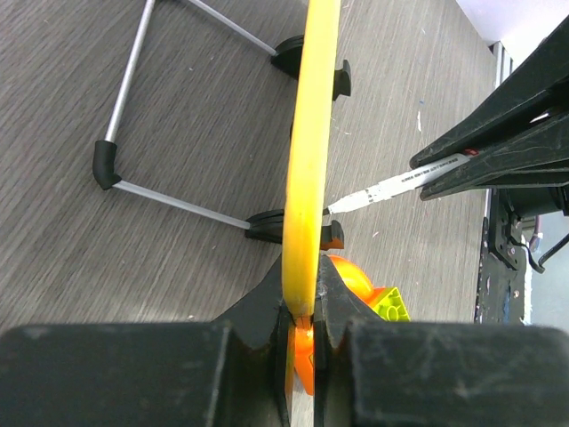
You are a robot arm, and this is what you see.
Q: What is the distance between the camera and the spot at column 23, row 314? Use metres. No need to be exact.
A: 0.18 metres
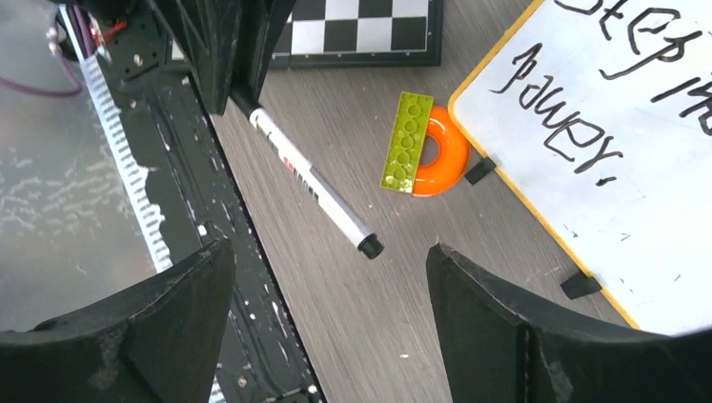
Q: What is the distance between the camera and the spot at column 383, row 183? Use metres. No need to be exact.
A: 0.41 metres
